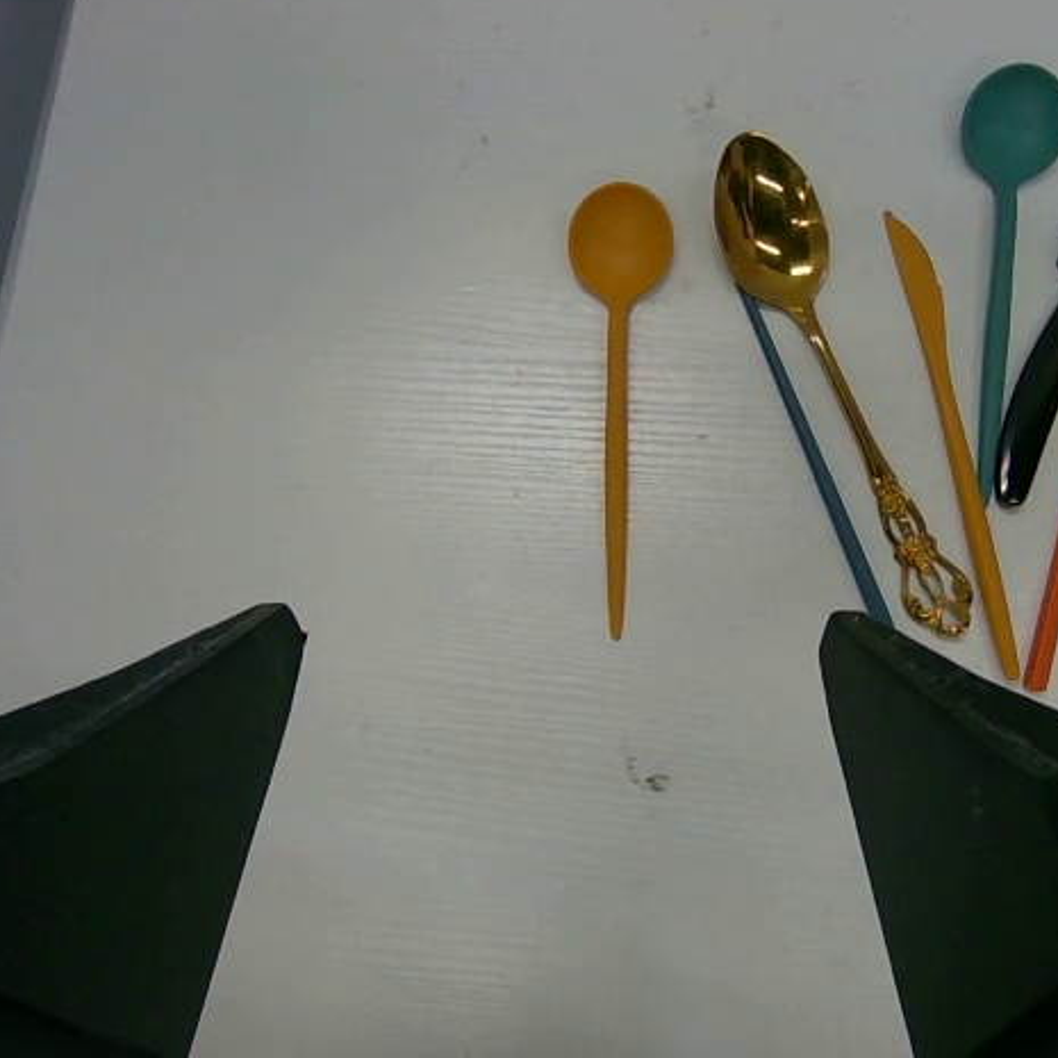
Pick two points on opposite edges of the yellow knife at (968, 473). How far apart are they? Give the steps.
True size ≈ 17.9 cm
Opposite edges: (904, 224), (1020, 671)
Apparent size = √((1020 − 904)² + (671 − 224)²) = 462 px
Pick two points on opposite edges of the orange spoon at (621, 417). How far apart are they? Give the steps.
True size ≈ 17.6 cm
Opposite edges: (621, 183), (621, 638)
Apparent size = 638 − 183 = 455 px
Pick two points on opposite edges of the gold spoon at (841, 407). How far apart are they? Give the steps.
True size ≈ 19.7 cm
Opposite edges: (735, 137), (928, 626)
Apparent size = √((928 − 735)² + (626 − 137)²) = 526 px
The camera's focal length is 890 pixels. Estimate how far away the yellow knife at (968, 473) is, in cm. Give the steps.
Depth = focal length × true size / apparent size = 890 × 17.9 / 462 = 34.5 cm
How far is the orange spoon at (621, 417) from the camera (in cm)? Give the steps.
Depth = focal length × true size / apparent size = 890 × 17.6 / 455 = 34.4 cm
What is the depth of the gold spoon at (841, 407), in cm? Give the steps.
Depth = focal length × true size / apparent size = 890 × 19.7 / 526 = 33.3 cm
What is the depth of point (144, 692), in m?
0.103
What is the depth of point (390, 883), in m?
0.322
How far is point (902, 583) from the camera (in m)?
0.330
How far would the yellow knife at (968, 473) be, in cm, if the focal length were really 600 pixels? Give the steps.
Depth = focal length × true size / apparent size = 600 × 17.9 / 462 = 23.2 cm
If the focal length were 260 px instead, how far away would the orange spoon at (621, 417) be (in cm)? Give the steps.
Depth = focal length × true size / apparent size = 260 × 17.6 / 455 = 10.1 cm
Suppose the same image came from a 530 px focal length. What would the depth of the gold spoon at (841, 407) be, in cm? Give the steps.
Depth = focal length × true size / apparent size = 530 × 19.7 / 526 = 19.8 cm
